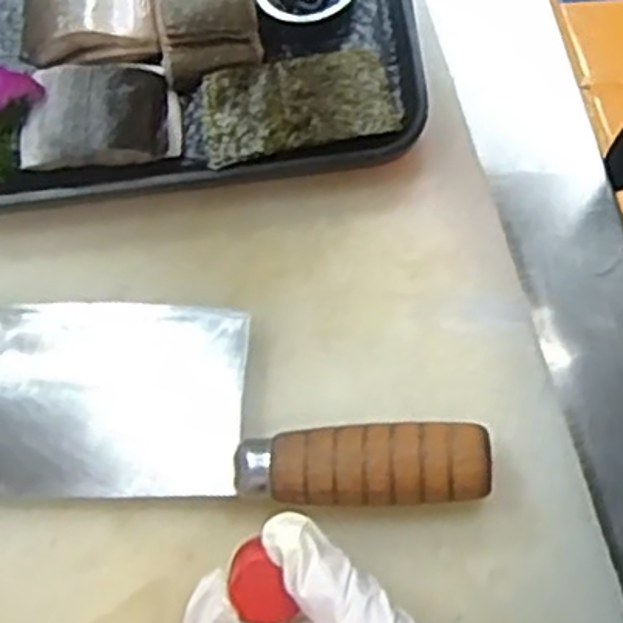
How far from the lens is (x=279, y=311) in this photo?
43.6 centimetres

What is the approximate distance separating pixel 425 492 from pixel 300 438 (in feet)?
0.186

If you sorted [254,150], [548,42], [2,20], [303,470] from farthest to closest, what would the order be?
1. [548,42]
2. [2,20]
3. [254,150]
4. [303,470]

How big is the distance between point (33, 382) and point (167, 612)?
11.4cm

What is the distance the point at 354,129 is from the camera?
0.431m

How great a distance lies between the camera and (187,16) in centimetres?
43.4

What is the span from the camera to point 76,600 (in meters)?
0.418

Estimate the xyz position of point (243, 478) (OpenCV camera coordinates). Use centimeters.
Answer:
(-2.8, 6.9, 41.1)

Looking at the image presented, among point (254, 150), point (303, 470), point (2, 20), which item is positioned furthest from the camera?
point (2, 20)

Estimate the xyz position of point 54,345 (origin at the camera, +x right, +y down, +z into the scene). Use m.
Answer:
(-0.114, 0.014, 0.436)

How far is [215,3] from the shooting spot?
0.434 m

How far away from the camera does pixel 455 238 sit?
0.438 m

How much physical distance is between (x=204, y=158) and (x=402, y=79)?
103 millimetres

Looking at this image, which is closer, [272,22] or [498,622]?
[498,622]

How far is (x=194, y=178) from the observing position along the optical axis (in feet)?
1.434

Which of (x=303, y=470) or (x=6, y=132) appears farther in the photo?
(x=6, y=132)

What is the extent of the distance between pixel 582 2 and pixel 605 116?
214 mm

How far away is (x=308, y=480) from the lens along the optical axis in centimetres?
39.1

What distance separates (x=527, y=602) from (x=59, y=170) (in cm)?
28.0

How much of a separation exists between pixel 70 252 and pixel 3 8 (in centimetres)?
13.3

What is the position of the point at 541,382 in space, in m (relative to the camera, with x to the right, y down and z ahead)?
(0.103, 0.032, 0.417)

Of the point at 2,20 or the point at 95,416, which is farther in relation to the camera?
the point at 2,20

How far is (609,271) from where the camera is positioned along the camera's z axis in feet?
1.463
